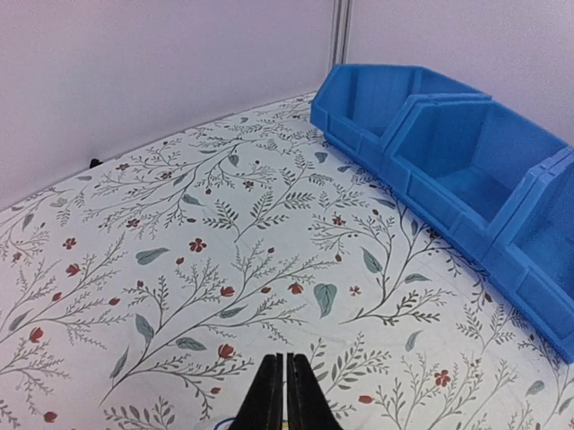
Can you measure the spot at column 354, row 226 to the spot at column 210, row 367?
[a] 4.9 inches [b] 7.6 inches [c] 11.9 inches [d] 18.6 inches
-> [b]
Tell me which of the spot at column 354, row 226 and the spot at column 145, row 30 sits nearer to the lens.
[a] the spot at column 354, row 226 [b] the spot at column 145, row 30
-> [a]
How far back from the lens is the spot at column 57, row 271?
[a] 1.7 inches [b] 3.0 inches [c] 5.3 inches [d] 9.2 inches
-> [d]
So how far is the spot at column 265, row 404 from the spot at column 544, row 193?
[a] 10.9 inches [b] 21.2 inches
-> [a]
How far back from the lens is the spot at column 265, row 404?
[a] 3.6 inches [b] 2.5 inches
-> [b]
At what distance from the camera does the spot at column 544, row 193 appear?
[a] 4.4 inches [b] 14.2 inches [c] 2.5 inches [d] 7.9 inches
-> [d]
